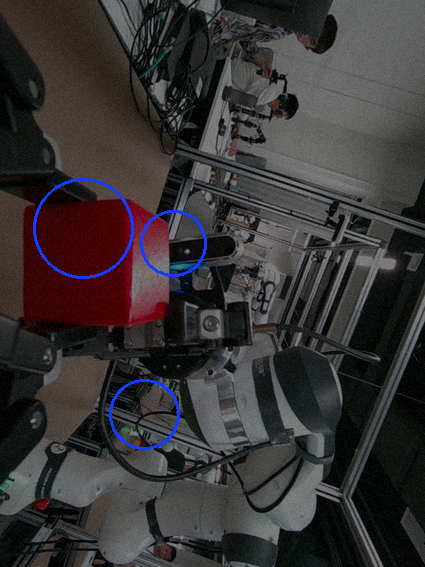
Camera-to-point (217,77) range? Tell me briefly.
2.02 m from the camera.
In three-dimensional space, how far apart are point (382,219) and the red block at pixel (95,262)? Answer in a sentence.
That's roughly 1.50 m.
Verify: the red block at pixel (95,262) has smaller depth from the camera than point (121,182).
Yes.
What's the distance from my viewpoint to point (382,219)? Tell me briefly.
Estimated at 1.41 m.
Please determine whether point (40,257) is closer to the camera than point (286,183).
Yes.
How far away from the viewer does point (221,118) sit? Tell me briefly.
Approximately 2.34 m.
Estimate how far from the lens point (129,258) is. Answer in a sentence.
It's about 0.14 m away.
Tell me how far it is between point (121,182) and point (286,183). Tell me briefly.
Best guess: 0.72 m.
